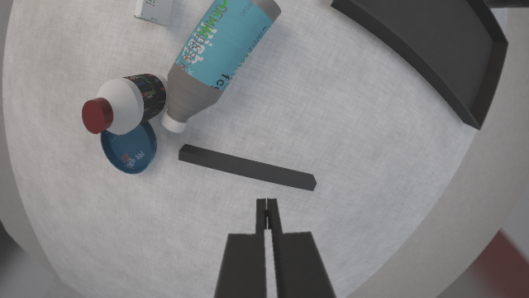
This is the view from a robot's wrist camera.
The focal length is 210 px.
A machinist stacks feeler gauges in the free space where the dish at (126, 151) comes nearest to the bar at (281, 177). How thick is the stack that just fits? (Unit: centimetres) 4.2 cm.
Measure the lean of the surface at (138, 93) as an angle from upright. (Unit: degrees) 1 degree.
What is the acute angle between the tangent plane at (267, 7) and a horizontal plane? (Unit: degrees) 40 degrees.
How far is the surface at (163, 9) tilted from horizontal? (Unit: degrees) 90 degrees.
